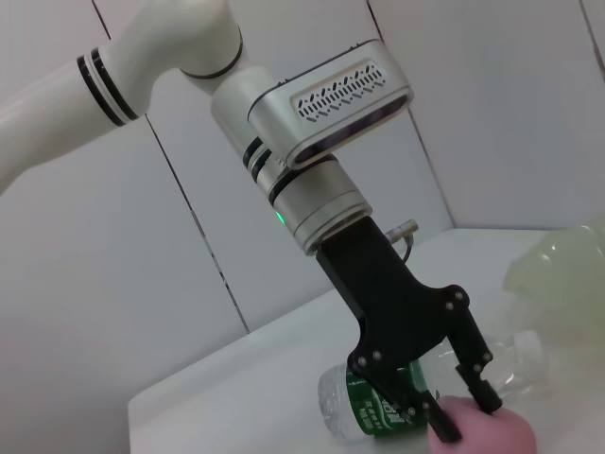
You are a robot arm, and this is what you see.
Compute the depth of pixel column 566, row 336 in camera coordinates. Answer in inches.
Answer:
19.7 in
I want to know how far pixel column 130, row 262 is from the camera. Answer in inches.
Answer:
34.2 in
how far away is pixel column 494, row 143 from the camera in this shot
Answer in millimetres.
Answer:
816 mm
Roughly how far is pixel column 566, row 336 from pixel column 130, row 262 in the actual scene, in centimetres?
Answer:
61.7 cm
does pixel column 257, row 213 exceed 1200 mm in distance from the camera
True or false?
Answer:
false
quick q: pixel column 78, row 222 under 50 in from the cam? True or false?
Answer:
true
